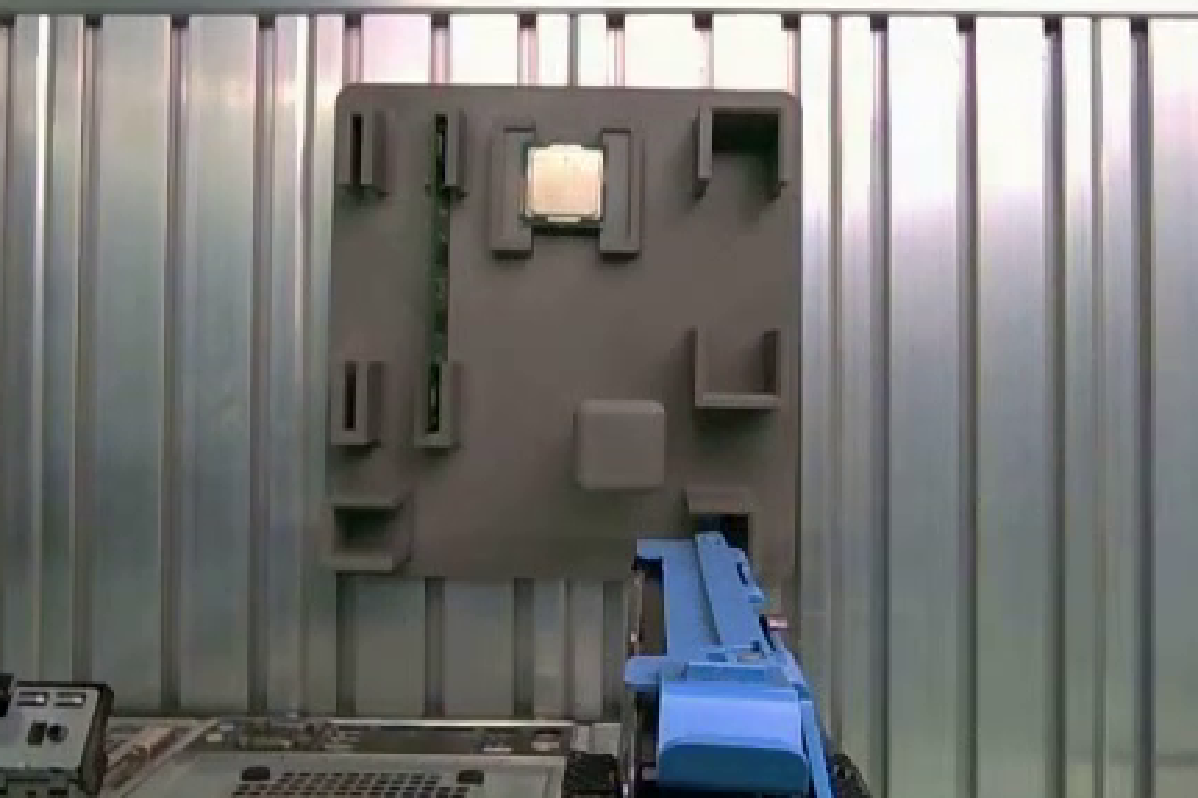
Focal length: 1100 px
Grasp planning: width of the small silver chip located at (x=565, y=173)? Approximately 3.2 centimetres.
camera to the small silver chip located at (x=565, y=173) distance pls It's roughly 47.2 centimetres from the lens.
